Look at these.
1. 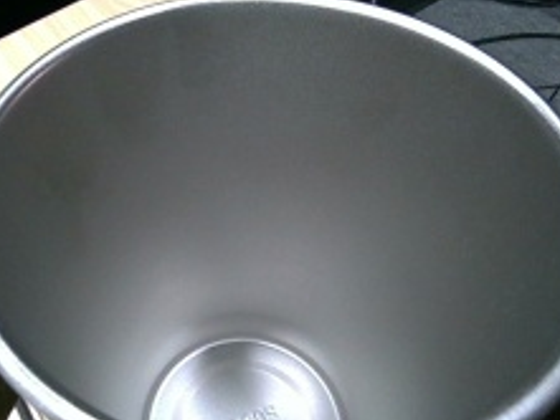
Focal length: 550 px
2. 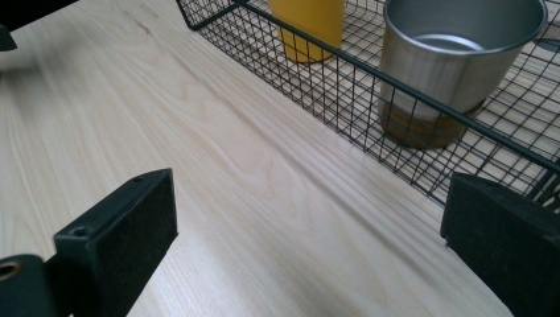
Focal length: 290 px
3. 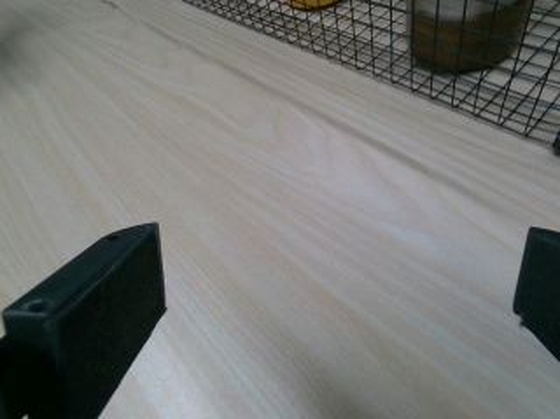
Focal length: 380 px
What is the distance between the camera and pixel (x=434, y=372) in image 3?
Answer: 13 cm
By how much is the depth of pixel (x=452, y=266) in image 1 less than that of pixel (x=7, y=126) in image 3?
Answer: 21 cm
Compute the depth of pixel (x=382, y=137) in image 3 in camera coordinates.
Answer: 20 cm
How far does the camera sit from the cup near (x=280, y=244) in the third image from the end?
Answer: 13 cm
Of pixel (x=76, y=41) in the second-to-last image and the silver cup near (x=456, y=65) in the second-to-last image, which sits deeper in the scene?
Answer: Pixel (x=76, y=41) in the second-to-last image
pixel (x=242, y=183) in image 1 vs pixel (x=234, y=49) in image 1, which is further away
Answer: Pixel (x=242, y=183) in image 1
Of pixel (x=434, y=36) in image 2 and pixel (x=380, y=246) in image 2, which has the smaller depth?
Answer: Pixel (x=380, y=246) in image 2
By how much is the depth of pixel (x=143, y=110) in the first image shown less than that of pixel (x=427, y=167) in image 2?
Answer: 11 cm
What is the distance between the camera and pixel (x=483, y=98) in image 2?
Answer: 17 cm
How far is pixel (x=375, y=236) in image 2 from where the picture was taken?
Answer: 18 cm
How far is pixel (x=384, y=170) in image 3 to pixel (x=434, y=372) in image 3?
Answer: 10 cm
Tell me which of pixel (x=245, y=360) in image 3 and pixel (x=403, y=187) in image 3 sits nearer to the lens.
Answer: Pixel (x=245, y=360) in image 3
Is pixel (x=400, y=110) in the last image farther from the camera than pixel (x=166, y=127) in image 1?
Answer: Yes
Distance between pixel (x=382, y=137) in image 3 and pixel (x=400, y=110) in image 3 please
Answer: 2 cm
